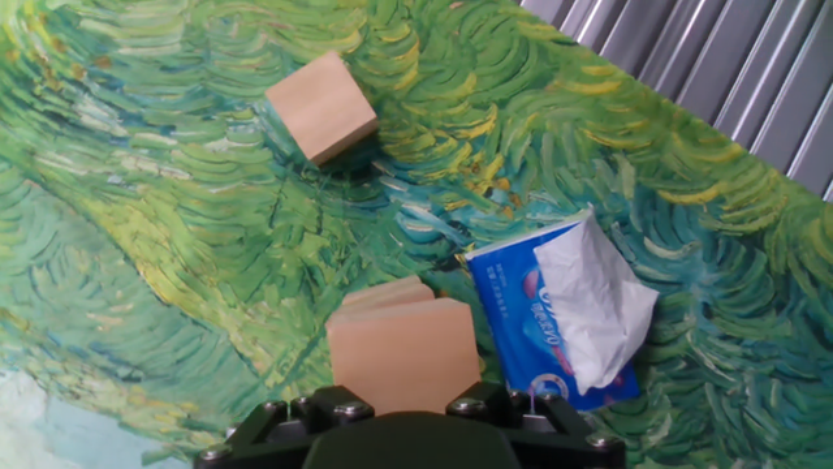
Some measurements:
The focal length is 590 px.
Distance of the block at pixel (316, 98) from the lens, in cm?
In camera coordinates, the block at pixel (316, 98) has a depth of 43.1 cm.
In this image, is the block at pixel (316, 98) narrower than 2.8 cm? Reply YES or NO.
NO
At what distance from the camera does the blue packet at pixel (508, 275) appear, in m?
The blue packet at pixel (508, 275) has a depth from the camera of 0.449 m.
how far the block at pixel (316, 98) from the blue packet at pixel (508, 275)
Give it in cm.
As the crow flies, the block at pixel (316, 98) to the blue packet at pixel (508, 275) is 19.5 cm.
